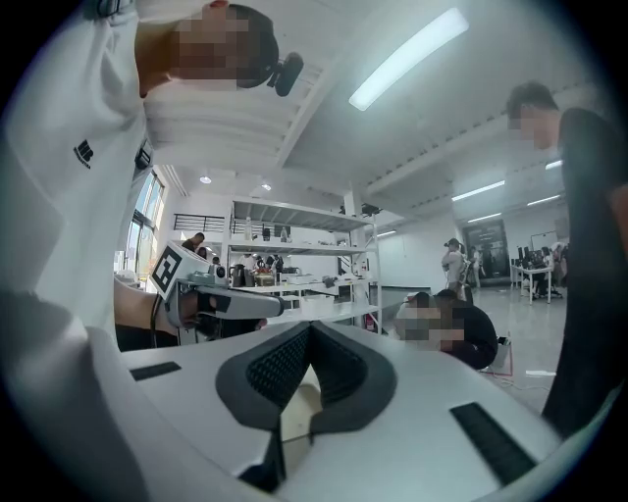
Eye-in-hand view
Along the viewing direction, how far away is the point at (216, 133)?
About 60.7in
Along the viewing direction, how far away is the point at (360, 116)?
About 55.4in
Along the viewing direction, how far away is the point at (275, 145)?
About 75.0in
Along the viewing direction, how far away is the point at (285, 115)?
About 56.1in
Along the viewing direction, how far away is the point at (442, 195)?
About 112.6in
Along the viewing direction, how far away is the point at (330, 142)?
About 73.5in
